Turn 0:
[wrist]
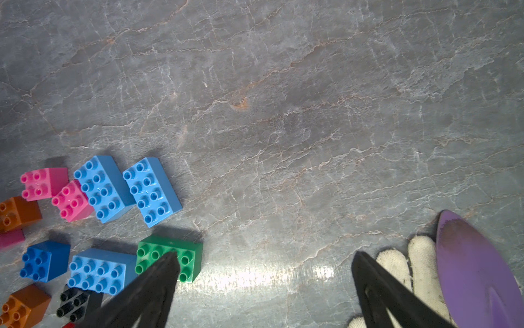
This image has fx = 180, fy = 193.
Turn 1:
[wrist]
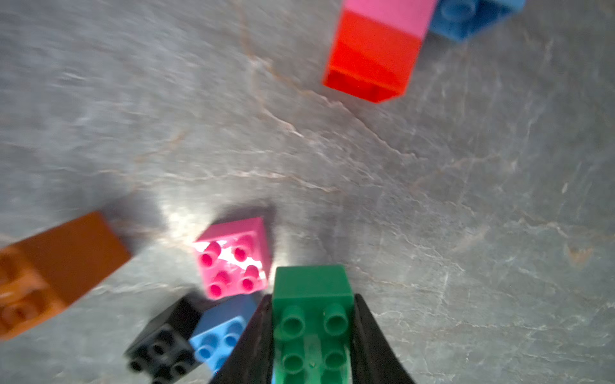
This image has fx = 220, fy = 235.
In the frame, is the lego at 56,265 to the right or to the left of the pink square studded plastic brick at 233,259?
left
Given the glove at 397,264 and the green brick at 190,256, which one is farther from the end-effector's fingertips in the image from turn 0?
glove
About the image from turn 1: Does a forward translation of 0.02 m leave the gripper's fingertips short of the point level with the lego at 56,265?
no
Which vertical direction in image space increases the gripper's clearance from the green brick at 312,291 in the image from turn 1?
down
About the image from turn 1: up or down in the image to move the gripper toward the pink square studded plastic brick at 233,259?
up
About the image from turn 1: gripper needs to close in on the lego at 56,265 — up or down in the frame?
up
